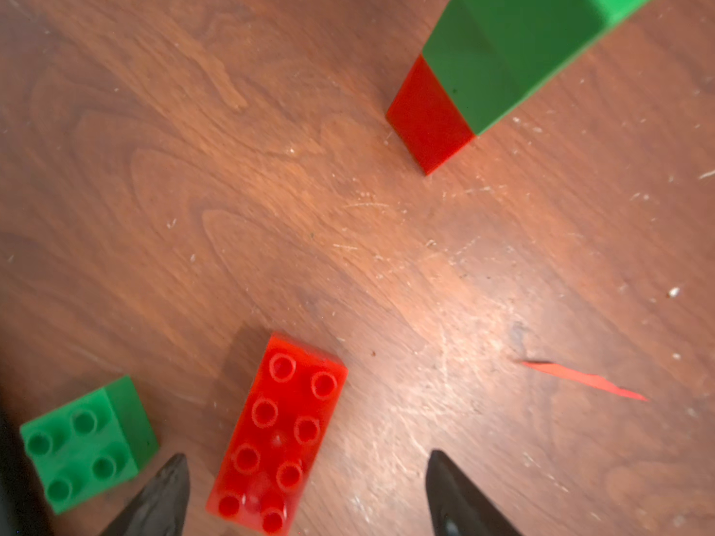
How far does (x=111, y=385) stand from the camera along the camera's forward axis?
0.357 feet

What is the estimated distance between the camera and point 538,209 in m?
0.162

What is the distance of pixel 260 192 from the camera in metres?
0.136

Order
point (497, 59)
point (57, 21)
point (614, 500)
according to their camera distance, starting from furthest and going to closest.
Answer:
point (614, 500) → point (57, 21) → point (497, 59)

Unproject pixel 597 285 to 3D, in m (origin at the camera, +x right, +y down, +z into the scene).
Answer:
(0.107, 0.008, 0.166)

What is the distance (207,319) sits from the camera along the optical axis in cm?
13.0

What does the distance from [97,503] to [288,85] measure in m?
0.183

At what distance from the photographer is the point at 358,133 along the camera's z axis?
14.6cm

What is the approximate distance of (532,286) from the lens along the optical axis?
0.524 ft

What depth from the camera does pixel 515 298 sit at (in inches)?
6.22

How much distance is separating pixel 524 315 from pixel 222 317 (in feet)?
0.437

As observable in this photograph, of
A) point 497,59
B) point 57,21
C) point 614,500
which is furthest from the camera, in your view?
point 614,500

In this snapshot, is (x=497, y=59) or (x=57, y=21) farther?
(x=57, y=21)

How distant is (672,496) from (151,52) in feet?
0.977

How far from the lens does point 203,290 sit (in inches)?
5.12

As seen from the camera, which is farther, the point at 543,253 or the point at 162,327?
the point at 543,253

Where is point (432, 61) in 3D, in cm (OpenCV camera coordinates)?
(2.1, -5.7, 10.3)

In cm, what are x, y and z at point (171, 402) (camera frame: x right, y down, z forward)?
(-7.8, 5.3, 12.6)

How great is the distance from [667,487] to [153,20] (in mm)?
301

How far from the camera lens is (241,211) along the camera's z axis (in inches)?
5.29

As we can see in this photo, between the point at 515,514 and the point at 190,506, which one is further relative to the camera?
the point at 515,514

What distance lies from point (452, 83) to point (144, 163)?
0.120 metres

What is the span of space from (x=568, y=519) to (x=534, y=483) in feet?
0.074
